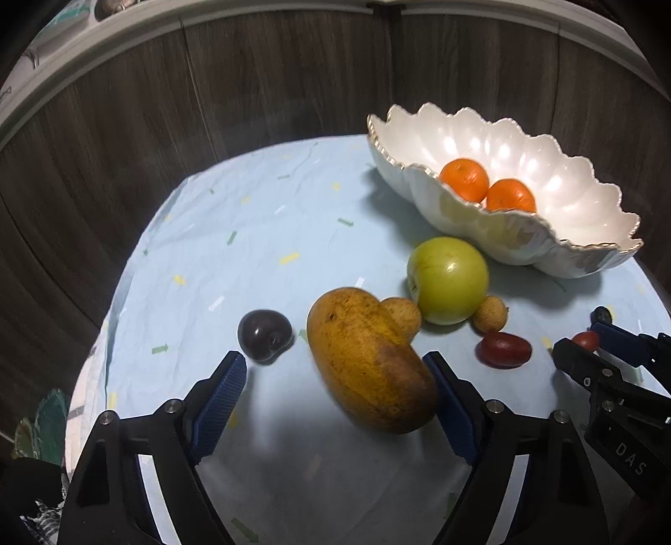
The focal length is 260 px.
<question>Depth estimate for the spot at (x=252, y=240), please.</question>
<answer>20.5 cm or so.</answer>
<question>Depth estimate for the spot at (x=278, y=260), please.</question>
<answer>18.7 cm or so.</answer>
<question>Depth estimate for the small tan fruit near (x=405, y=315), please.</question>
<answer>12.3 cm or so.</answer>
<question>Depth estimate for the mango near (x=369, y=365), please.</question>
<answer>8.6 cm or so.</answer>
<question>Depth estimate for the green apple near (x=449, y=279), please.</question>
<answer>11.7 cm or so.</answer>
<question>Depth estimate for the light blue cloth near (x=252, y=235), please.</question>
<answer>21.0 cm or so.</answer>
